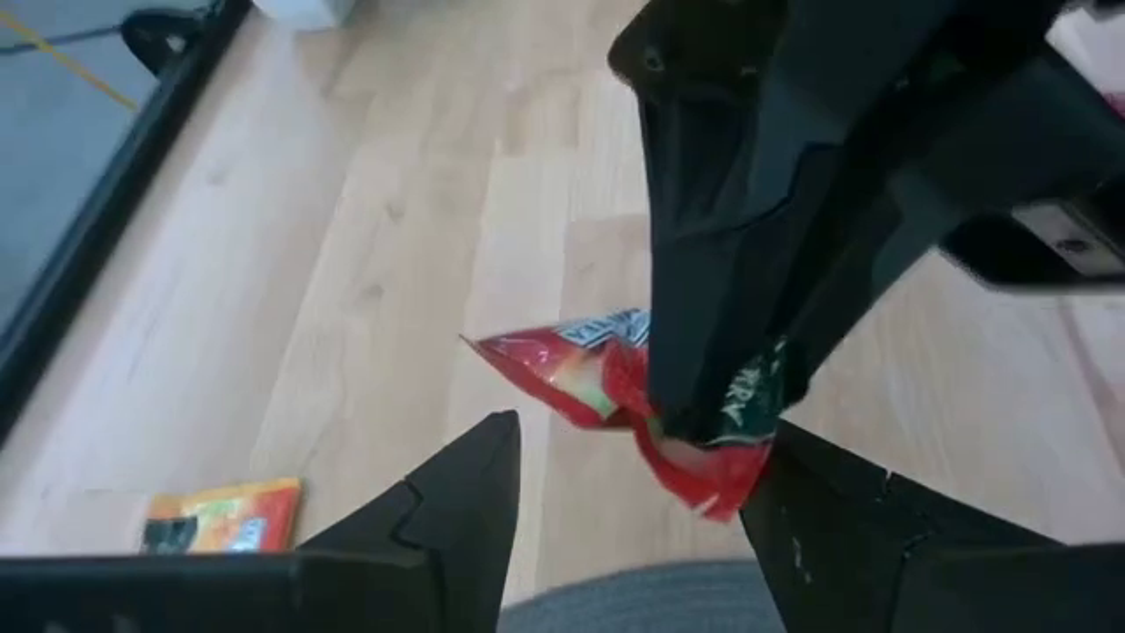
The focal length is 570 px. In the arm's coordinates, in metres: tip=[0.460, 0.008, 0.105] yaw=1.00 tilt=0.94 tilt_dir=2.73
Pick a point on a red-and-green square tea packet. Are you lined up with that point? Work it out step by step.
Red-and-green square tea packet: at (605, 380)
Where the gripper would land, going straight down: (619, 421)
Offset right in the image ≈ -0.002 m
Offset up in the image ≈ 0.005 m
Image right, in the arm's axes = (cos(yaw), sin(yaw)) = (cos(1.00), sin(1.00)) = (0.540, 0.841)
Image up, in the arm's axes = (-sin(yaw), cos(yaw)) = (-0.841, 0.540)
Move = offset right × image right + offset up × image up = -0.002 × (0.540, 0.841) + 0.005 × (-0.841, 0.540) = (-0.005, 0.001) m
Goal = tip + move = (0.460, 0.008) + (-0.005, 0.001) = (0.455, 0.009) m
Distance to move = √((-0.005)² + 0.001²) = 0.005 m
Lined up (within 0.02 m)? 0.005 < 0.02, so yes
